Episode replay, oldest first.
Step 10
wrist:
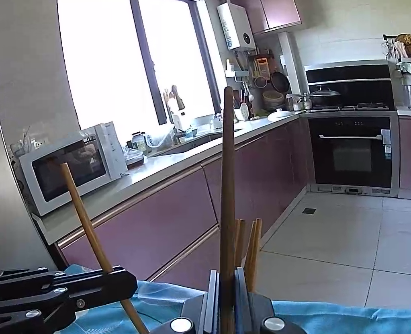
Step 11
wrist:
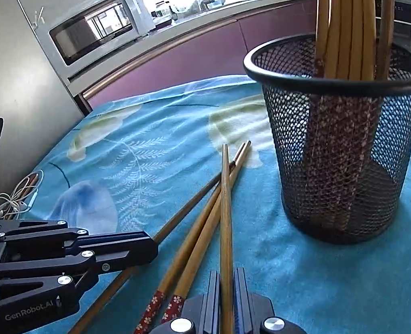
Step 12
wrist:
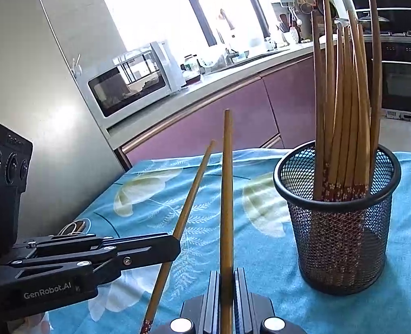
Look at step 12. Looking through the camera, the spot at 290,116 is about 128 cm away.
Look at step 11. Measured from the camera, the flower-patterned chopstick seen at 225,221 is 15 cm away.
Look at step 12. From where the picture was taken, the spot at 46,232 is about 52 cm away.
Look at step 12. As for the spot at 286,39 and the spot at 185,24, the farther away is the spot at 286,39.
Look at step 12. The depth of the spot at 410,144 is 139 cm.
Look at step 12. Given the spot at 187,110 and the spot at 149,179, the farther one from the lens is the spot at 187,110.
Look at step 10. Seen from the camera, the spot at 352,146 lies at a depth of 191 cm.
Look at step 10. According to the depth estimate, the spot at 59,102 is 118 cm from the camera.
